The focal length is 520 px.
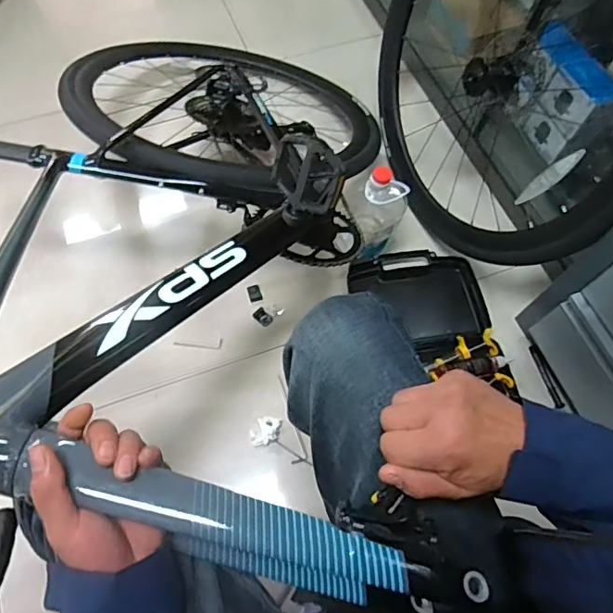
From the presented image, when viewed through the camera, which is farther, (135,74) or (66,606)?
(135,74)

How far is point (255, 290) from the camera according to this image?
1079 mm

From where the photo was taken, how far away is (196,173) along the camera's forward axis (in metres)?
0.862

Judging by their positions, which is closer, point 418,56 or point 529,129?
point 529,129

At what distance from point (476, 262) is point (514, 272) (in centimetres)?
8.7

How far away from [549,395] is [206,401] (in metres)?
0.643

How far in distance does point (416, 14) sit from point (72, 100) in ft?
2.673

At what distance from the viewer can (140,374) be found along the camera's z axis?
979mm

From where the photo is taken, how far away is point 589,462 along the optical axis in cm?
42.7

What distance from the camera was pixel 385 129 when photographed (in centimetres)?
119.3

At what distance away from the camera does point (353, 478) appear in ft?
1.683

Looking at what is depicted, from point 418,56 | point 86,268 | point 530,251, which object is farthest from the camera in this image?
point 418,56

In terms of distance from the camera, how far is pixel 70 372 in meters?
0.500

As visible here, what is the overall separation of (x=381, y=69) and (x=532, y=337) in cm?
65.2

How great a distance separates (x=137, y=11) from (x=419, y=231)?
3.562 feet

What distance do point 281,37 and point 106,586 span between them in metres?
1.692

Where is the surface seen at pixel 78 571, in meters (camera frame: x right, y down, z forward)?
(-0.170, 0.194, 0.394)

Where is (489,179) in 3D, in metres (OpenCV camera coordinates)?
(0.395, -0.282, 1.143)

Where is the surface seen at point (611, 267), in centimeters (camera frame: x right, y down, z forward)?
(45.6, -6.3, 81.1)

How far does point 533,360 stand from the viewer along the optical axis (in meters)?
1.048

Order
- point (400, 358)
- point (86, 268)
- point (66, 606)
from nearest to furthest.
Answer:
point (66, 606), point (400, 358), point (86, 268)

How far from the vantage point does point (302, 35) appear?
161.0cm

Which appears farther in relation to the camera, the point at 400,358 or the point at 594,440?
the point at 400,358
